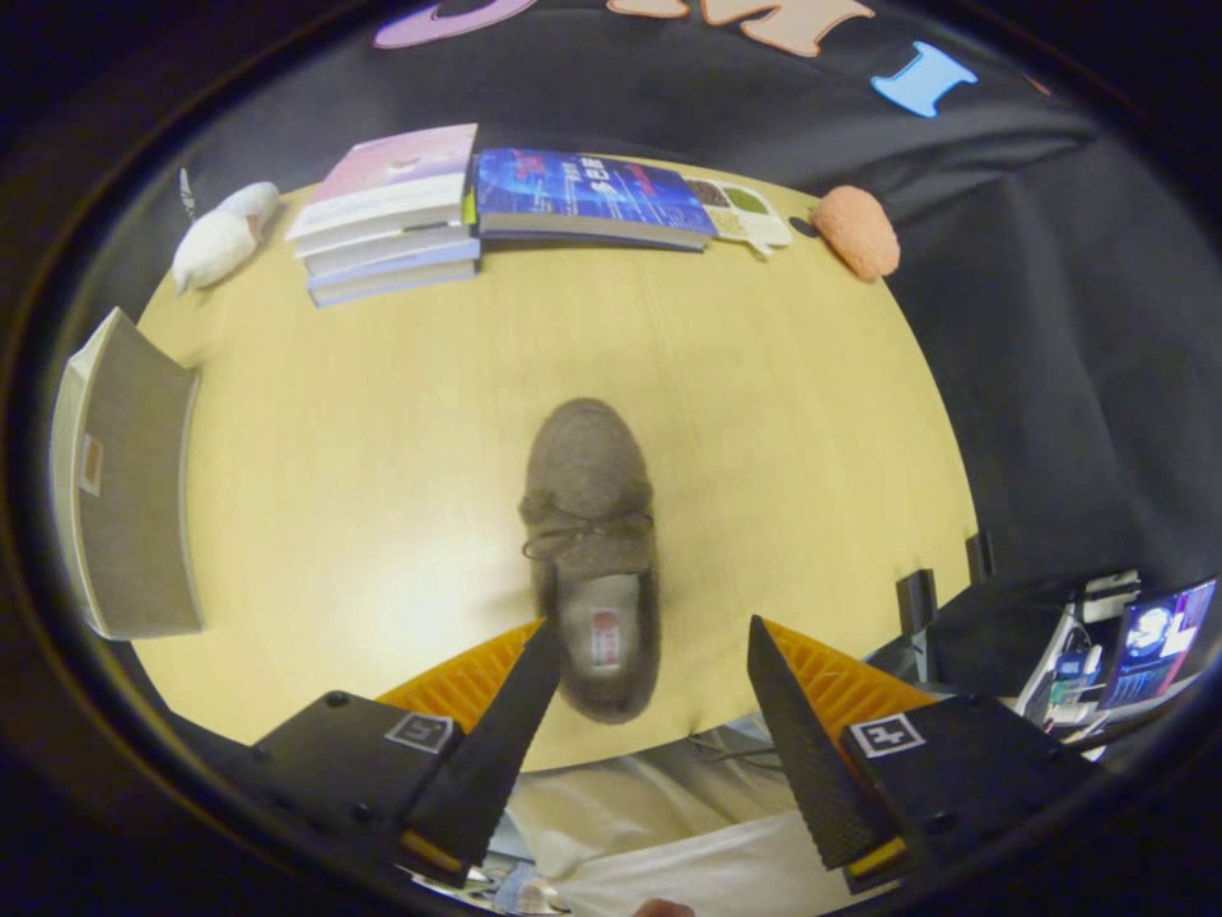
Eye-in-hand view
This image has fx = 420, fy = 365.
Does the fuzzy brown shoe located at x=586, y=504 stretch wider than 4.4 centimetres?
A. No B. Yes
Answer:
B
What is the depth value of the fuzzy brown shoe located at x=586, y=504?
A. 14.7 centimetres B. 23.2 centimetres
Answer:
B
